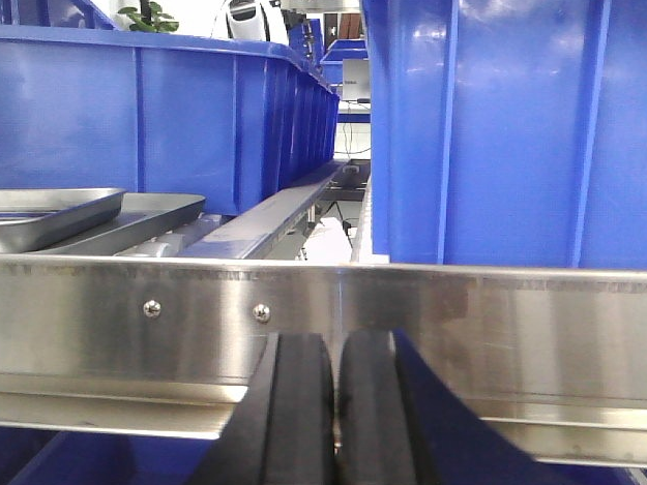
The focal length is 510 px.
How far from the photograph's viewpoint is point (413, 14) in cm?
24.2

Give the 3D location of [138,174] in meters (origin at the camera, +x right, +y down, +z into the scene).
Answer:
(-0.189, -0.070, 0.523)

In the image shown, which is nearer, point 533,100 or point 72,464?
point 533,100

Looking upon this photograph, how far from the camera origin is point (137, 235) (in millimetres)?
334

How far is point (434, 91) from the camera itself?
0.822 feet

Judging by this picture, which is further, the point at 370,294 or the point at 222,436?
the point at 370,294

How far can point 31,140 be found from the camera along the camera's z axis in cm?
53.2

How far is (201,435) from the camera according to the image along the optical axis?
0.846ft

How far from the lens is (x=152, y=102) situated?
1.678 ft

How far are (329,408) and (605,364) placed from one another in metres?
0.20

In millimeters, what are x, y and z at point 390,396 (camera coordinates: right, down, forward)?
(11, 26, 88)

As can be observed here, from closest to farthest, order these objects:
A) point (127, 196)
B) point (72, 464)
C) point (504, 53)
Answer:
1. point (504, 53)
2. point (127, 196)
3. point (72, 464)

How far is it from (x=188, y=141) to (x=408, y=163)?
317mm

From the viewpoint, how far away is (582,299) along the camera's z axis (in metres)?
0.24

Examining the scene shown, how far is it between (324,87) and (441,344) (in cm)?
61.1

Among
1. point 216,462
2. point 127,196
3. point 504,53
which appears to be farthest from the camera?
point 127,196

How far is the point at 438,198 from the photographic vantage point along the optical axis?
0.26m

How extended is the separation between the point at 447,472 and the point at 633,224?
0.783 feet

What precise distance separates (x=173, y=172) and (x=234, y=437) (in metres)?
0.48

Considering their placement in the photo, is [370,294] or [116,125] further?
[116,125]

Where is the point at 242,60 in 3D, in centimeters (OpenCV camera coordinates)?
(-7.9, -17.8, 49.7)

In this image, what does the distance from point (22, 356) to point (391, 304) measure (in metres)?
0.19

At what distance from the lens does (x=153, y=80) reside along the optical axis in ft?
1.66
